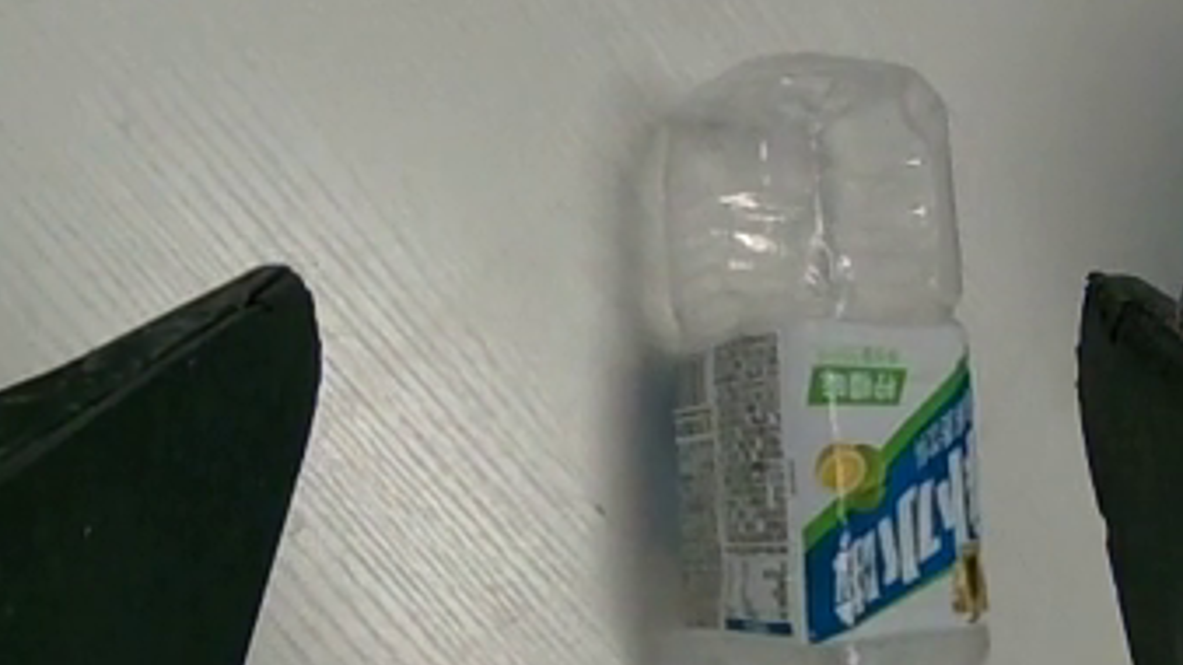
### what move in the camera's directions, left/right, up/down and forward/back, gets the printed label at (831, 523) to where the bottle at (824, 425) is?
Left 0.001 m, then up 0.021 m, then forward 0.005 m

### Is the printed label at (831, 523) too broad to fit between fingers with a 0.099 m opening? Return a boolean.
False

